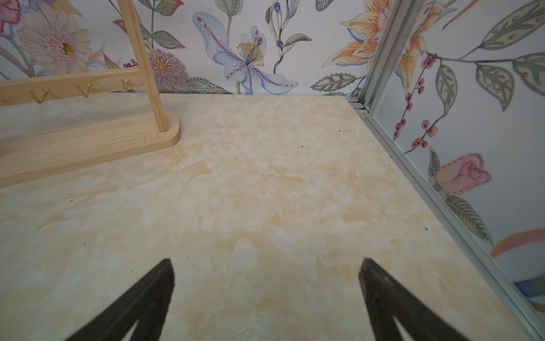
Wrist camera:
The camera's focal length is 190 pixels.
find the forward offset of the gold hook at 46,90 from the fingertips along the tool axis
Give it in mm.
161 mm
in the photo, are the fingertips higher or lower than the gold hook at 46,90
Lower
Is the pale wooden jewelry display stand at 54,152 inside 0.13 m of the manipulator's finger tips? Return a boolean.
False
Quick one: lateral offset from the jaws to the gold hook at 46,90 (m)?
0.250 m left
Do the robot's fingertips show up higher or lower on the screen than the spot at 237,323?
Higher
